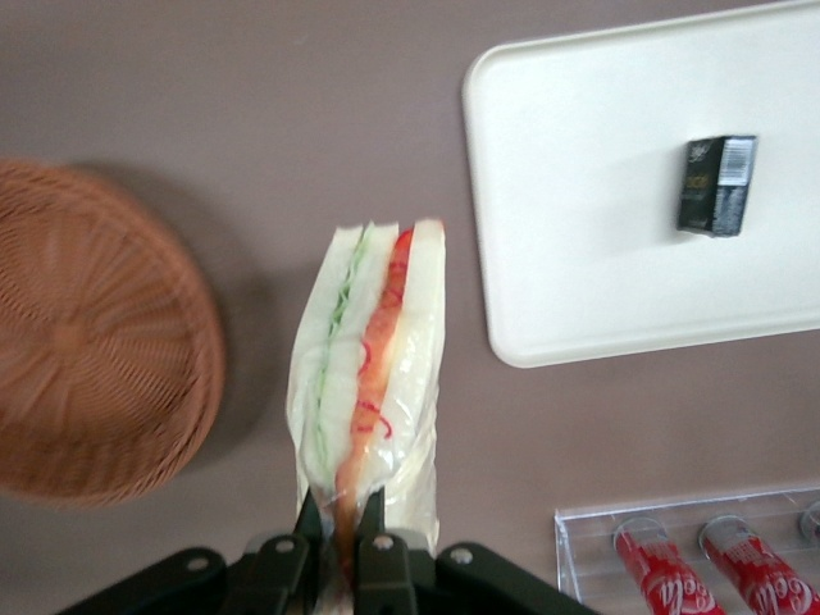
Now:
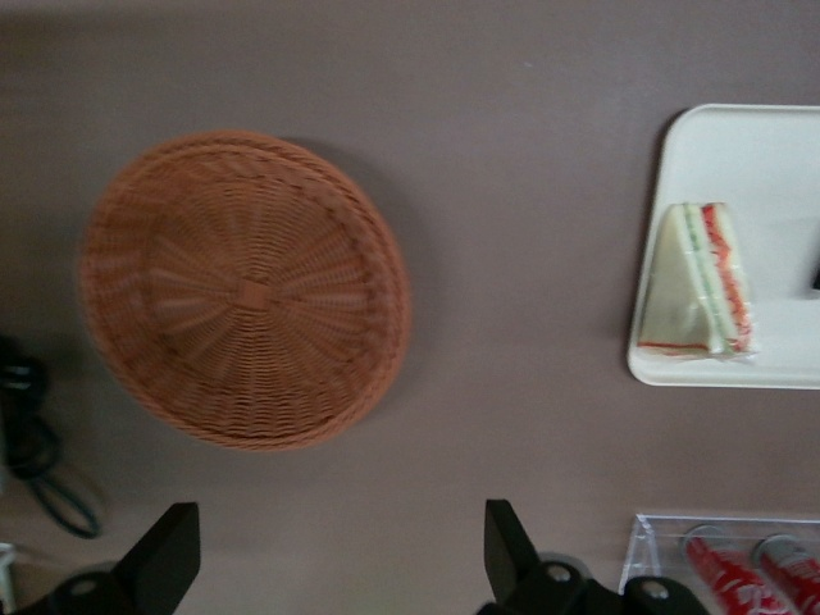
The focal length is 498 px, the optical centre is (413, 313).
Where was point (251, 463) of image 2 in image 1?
[118, 521]
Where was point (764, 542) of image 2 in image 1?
[705, 527]
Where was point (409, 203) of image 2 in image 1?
[210, 211]
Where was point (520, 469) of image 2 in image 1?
hidden
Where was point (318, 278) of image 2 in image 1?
[128, 308]
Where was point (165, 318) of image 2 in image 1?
out of view
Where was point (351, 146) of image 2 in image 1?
[133, 161]
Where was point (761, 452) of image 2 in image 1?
[674, 425]
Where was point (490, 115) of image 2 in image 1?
[271, 102]
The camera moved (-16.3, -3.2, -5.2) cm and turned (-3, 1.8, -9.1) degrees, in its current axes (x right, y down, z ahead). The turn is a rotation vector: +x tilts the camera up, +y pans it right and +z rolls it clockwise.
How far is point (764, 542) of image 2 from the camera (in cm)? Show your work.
Same point in image 1: (705, 527)
Lens distortion: small
Corrected for the turn = (705, 527) rotated by (3, -1.8, 9.1) degrees = (644, 534)
Parallax in x = 644 − 764 = -120 px
Pixels from centre = 644 − 413 = 231 px
Depth = (focal length × move right − pixels from centre × move ahead) ÷ parallax = (498 × (-16.3) − 231 × (-5.2)) ÷ (-120) = (-8117.4 − (-1201.2)) ÷ (-120) = -6916.2 ÷ (-120) = 57.6 cm
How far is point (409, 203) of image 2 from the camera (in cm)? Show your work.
Same point in image 1: (210, 211)
Lens distortion: small
Corrected for the turn = (210, 211) rotated by (3, -1.8, 9.1) degrees = (210, 149)
Parallax in x = 210 − 409 = -199 px
Pixels from centre = 210 − 413 = -203 px
Depth = (focal length × move right − pixels from centre × move ahead) ÷ parallax = (498 × (-16.3) − (-203) × (-5.2)) ÷ (-199) = (-8117.4 − 1055.6) ÷ (-199) = -9173 ÷ (-199) = 46.1 cm
